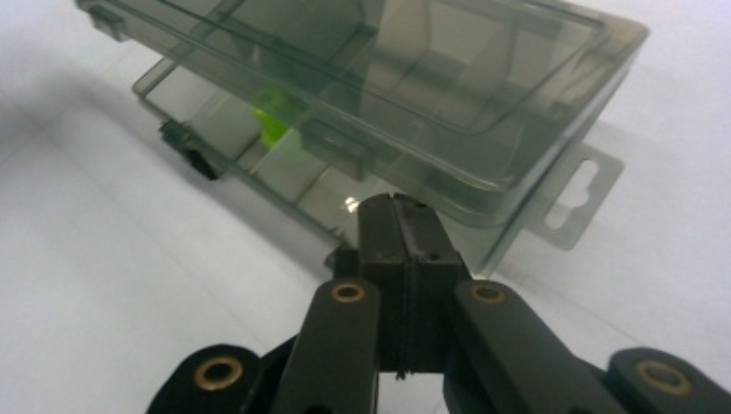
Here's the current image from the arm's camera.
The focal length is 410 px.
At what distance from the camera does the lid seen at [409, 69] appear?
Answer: about 22.6 centimeters
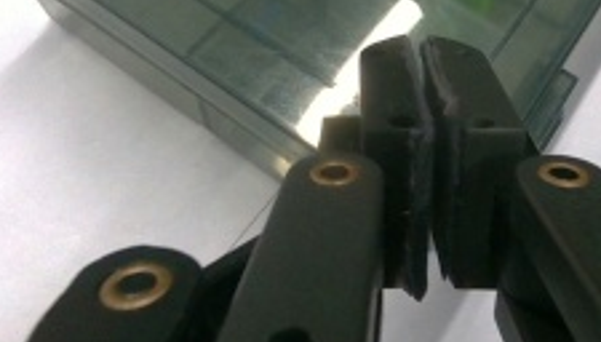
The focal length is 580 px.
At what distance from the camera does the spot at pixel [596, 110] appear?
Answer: about 16.6 centimeters
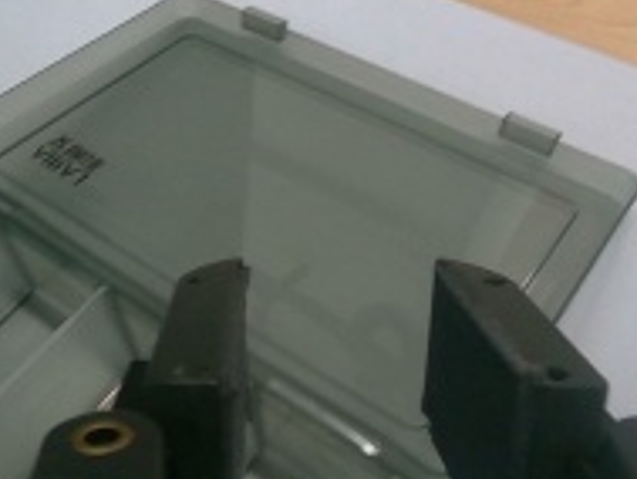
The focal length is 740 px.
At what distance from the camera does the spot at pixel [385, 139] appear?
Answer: about 27.9 centimeters
